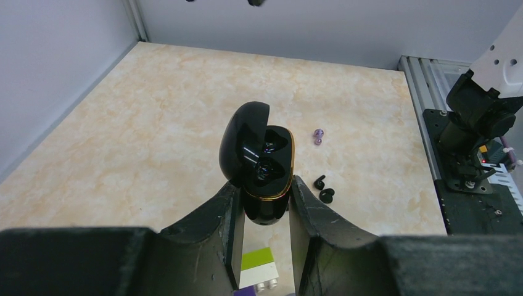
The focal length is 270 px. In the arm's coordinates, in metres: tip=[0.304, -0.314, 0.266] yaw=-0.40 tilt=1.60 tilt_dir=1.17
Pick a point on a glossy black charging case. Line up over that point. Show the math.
Glossy black charging case: pixel (256, 148)
Going straight down, the gripper lands at: (265, 182)
Offset right in the picture ~ -0.003 m
Offset up in the picture ~ -0.006 m (measured in the arm's xy plane; from this camera angle, the point appears above the landing spot)
Picture right, in the arm's axes = (cos(yaw), sin(yaw)) = (cos(-0.40), sin(-0.40)) = (0.921, -0.389)
Picture up, in the arm's axes = (-sin(yaw), cos(yaw)) = (0.389, 0.921)
Move = offset right * picture right + offset up * picture up = -0.003 * (0.921, -0.389) + (-0.006) * (0.389, 0.921) = (-0.005, -0.004) m
Goal = tip + move = (0.304, -0.314) + (-0.005, -0.004) = (0.299, -0.318) m
Length of the move = sqrt((-0.005)**2 + (-0.004)**2) = 0.006 m
Already lined up (within 0.02 m)? 0.006 < 0.02, so yes
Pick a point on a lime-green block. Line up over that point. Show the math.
Lime-green block: pixel (255, 258)
Going straight down, the gripper lands at: (265, 182)
Offset right in the picture ~ -0.020 m
Offset up in the picture ~ 0.035 m (measured in the arm's xy plane; from this camera angle, the point appears below the landing spot)
Picture right, in the arm's axes = (cos(yaw), sin(yaw)) = (cos(-0.40), sin(-0.40)) = (0.921, -0.389)
Picture up, in the arm's axes = (-sin(yaw), cos(yaw)) = (0.389, 0.921)
Move = offset right * picture right + offset up * picture up = -0.020 * (0.921, -0.389) + 0.035 * (0.389, 0.921) = (-0.005, 0.040) m
Goal = tip + move = (0.304, -0.314) + (-0.005, 0.040) = (0.299, -0.274) m
Length of the move = sqrt((-0.005)**2 + 0.040**2) = 0.040 m
Already lined up (within 0.02 m)? 0.040 >= 0.02, so no
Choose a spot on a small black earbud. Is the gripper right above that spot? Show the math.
Small black earbud: pixel (327, 192)
Going straight down, the gripper lands at: (265, 182)
Offset right in the picture ~ 0.092 m
Offset up in the picture ~ 0.145 m (measured in the arm's xy plane; from this camera angle, the point appears below the landing spot)
Picture right, in the arm's axes = (cos(yaw), sin(yaw)) = (cos(-0.40), sin(-0.40)) = (0.921, -0.389)
Picture up, in the arm's axes = (-sin(yaw), cos(yaw)) = (0.389, 0.921)
Move = offset right * picture right + offset up * picture up = 0.092 * (0.921, -0.389) + 0.145 * (0.389, 0.921) = (0.141, 0.098) m
Goal = tip + move = (0.304, -0.314) + (0.141, 0.098) = (0.445, -0.216) m
Length of the move = sqrt(0.141**2 + 0.098**2) = 0.172 m
Lined up (within 0.02 m)? 0.172 >= 0.02, so no
